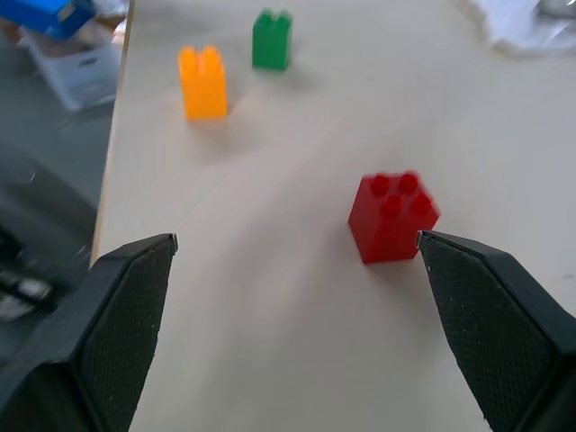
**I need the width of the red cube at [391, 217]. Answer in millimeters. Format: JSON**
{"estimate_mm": 49}

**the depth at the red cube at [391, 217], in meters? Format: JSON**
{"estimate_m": 0.168}

